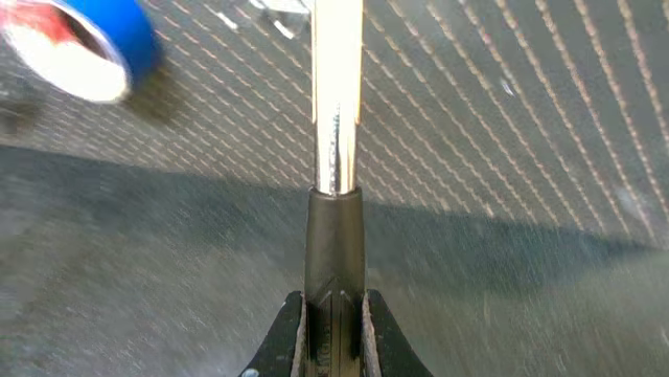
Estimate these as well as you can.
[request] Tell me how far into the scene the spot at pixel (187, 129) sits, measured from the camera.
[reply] 38.2 cm.
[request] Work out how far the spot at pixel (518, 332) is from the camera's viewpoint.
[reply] 34.2 cm.
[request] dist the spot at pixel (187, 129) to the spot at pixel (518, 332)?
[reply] 41.0 cm.
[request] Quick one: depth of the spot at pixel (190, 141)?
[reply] 39.7 cm.
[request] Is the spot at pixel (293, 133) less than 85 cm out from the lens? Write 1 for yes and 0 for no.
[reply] 1
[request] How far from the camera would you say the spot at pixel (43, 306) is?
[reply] 36.3 cm.
